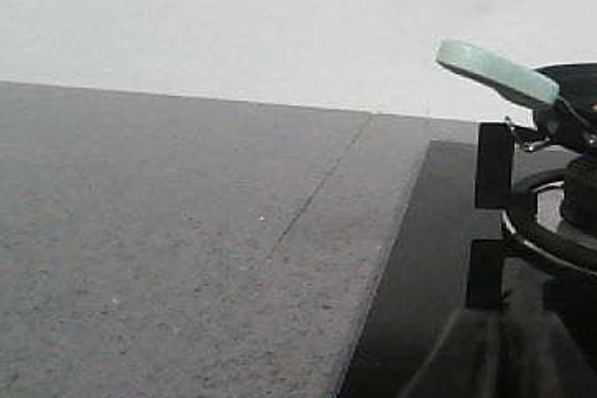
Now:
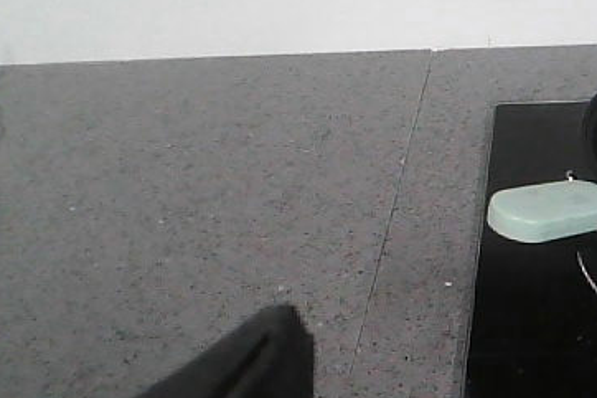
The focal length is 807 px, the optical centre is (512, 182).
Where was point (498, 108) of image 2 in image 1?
[433, 142]
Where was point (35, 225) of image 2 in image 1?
out of view
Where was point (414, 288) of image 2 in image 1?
[334, 231]
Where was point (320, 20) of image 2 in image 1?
[268, 70]
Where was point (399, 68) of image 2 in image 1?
[338, 119]
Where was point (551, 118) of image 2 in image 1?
hidden
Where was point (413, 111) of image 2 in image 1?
[347, 141]
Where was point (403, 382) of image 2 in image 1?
[313, 282]
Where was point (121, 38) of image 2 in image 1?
[62, 64]
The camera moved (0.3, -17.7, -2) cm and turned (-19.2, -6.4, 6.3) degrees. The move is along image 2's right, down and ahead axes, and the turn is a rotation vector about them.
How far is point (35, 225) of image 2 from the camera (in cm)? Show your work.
Match in image 1: out of view, so can't triangulate
Estimated depth: about 54.0 cm
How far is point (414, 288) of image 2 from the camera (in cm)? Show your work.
Match in image 1: (334, 231)
Lens distortion: small
With the camera's turn undone = (334, 231) rotated by (19.2, 6.4, -6.3) degrees = (414, -28)
Shift in y = -28 - 288 = -316 px
Pixels from centre = -28 - 182 = -210 px
Depth = (focal length * move down - pixels from centre * move ahead) / shift = (807 * (-17.7) - (-210) * (-2)) / (-316) = (-14283.9 - 420) / (-316) = -14703.9 / (-316) = 46.5 cm
